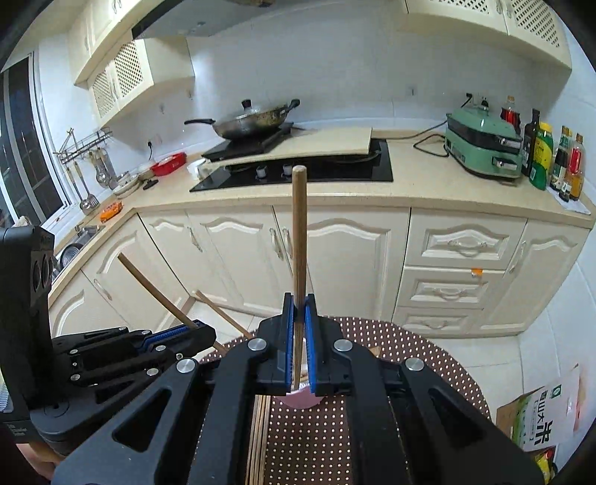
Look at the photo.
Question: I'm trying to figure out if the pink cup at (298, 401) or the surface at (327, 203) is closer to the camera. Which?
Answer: the pink cup at (298, 401)

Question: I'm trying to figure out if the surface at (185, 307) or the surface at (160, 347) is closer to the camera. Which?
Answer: the surface at (160, 347)

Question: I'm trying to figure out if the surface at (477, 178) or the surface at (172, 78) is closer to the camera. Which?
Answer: the surface at (477, 178)

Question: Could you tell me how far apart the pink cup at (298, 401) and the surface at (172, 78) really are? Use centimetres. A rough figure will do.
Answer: 135 cm

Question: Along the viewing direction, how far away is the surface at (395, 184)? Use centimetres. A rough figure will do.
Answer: 57 cm

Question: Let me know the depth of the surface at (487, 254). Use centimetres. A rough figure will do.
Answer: 53 cm

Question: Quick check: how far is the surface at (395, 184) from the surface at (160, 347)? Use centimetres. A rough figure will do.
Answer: 62 cm

